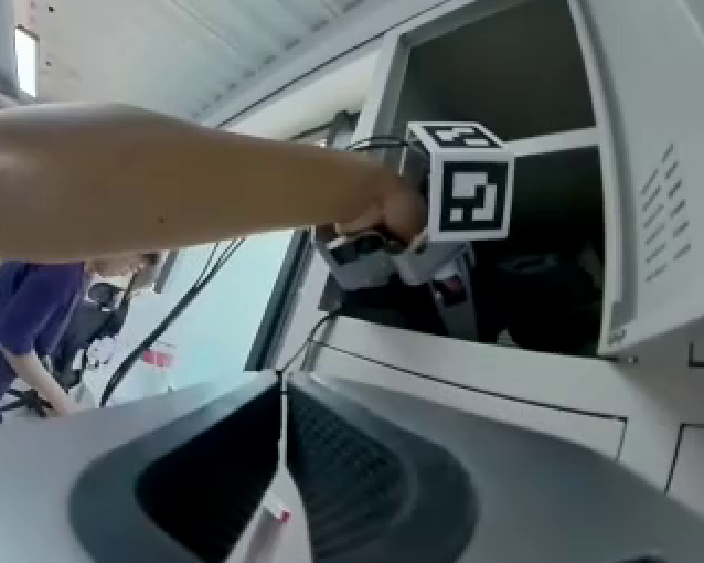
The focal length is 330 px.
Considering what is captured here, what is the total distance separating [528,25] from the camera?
34.1 cm

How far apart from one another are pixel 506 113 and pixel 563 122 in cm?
9.1

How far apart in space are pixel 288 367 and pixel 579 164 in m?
0.35

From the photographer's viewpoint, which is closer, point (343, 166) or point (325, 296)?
point (343, 166)

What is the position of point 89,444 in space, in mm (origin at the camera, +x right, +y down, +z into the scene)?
(-58, 42, 63)

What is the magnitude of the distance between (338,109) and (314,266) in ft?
5.45

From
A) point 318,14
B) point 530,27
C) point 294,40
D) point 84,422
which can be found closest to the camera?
point 84,422

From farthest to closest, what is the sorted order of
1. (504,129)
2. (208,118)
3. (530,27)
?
1. (208,118)
2. (504,129)
3. (530,27)

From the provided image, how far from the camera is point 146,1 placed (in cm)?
135.4

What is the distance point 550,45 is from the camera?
1.161ft

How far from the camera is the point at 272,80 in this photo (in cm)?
174.3

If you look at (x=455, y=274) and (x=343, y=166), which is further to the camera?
(x=455, y=274)

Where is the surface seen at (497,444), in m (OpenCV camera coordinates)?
(0.038, 0.042, 0.084)

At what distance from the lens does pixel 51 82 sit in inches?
91.63

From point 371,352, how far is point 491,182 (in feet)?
0.52

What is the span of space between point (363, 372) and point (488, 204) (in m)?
0.16

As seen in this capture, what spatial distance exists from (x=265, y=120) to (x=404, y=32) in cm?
182.6

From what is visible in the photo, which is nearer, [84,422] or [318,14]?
[84,422]

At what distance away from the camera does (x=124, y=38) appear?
5.547 ft

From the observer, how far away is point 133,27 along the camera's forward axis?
5.187 feet

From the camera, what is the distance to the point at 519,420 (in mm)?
199

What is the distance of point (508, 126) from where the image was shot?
0.50 metres

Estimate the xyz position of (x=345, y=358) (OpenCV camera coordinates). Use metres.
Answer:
(-0.005, 0.066, 0.293)
